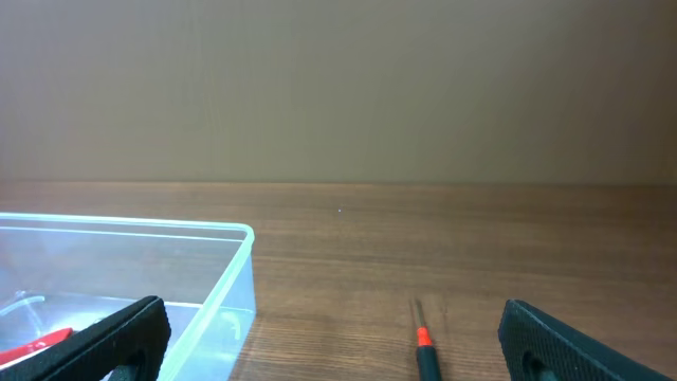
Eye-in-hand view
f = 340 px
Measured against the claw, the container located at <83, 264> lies left.
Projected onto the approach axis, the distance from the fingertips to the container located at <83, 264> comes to 9 inches.
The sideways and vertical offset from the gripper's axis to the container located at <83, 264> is 11 inches left and 6 inches down.
